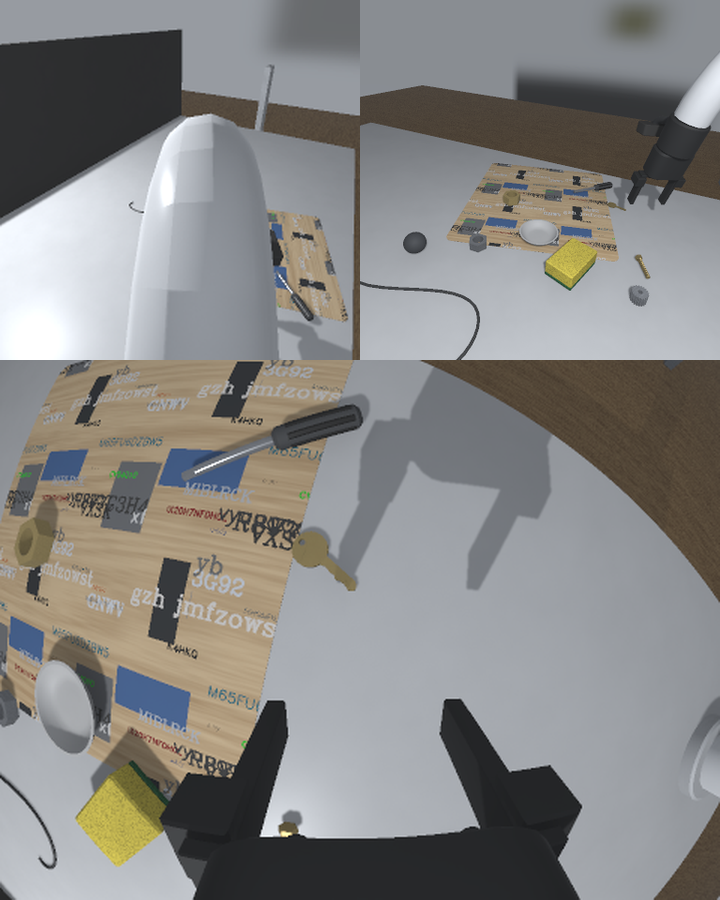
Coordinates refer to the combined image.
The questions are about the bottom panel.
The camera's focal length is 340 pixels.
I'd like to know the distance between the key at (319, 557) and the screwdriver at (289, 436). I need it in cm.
They're about 7.9 cm apart.
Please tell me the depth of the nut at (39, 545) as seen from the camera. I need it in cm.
Estimated at 18.7 cm.
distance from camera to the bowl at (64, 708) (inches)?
The bowl at (64, 708) sits about 8.0 in away.
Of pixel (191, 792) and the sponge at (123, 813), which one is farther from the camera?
The sponge at (123, 813) is the more distant one.
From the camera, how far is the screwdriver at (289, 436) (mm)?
183 mm from the camera.
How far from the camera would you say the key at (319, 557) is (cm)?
I'd estimate 20.0 cm.
